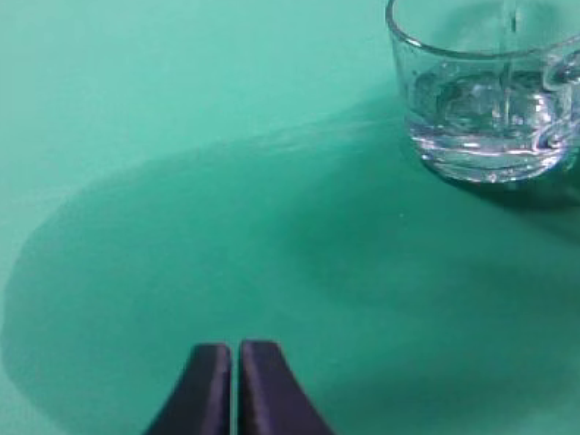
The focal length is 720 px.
[INFO] pixel (x=112, y=207) distance from lens: 36.8 cm
[INFO] pixel (x=59, y=296) distance from lens: 32.5 cm
[INFO] pixel (x=299, y=3) distance from lens: 49.8 cm
[INFO] pixel (x=44, y=69) distance from lens: 48.4 cm
